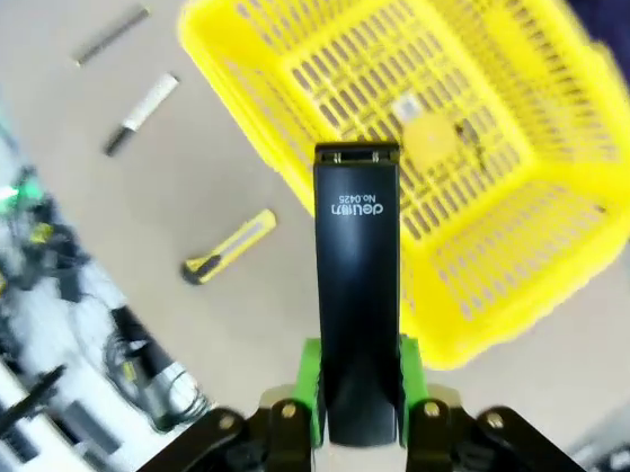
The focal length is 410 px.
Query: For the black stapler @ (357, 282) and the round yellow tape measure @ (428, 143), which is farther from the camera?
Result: the round yellow tape measure
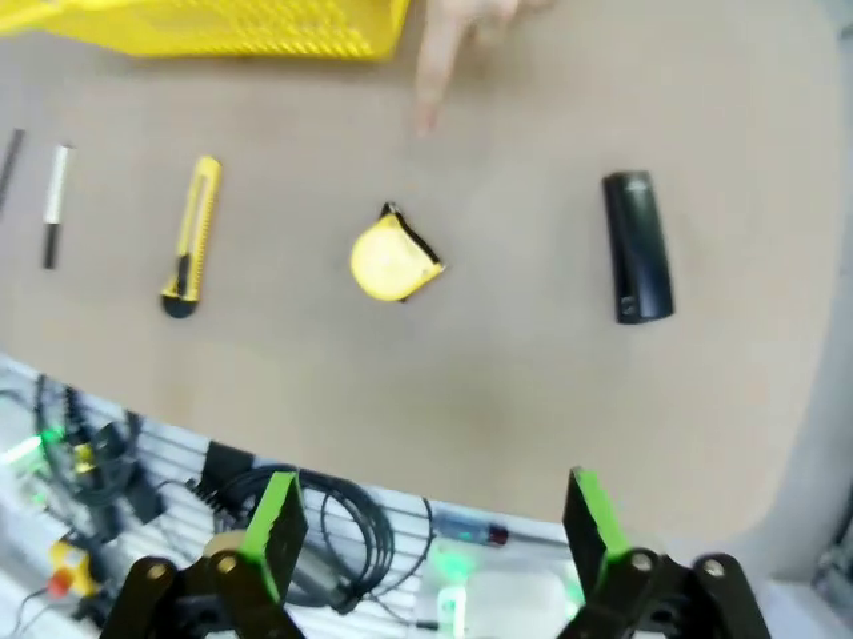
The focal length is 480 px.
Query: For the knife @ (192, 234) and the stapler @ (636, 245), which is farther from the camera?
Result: the knife
